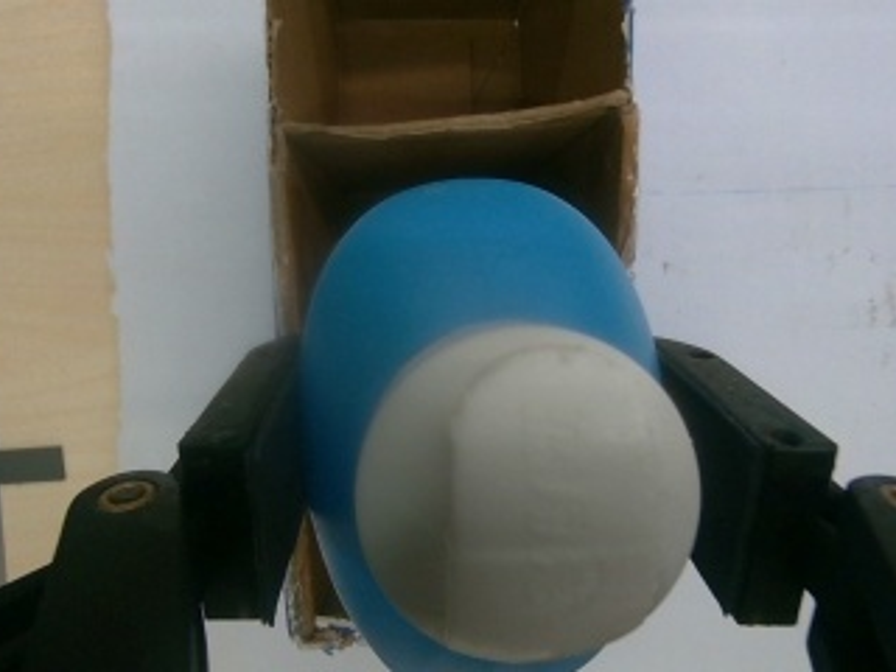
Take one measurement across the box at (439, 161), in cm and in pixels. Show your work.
Real size ≈ 9.6 cm
Opposite edges: (274, 166), (635, 156)
Apparent size = √((635 - 274)² + (166 - 156)²) = 361 px
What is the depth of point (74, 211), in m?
0.346
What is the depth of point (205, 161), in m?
0.336
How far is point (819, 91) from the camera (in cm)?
32.5
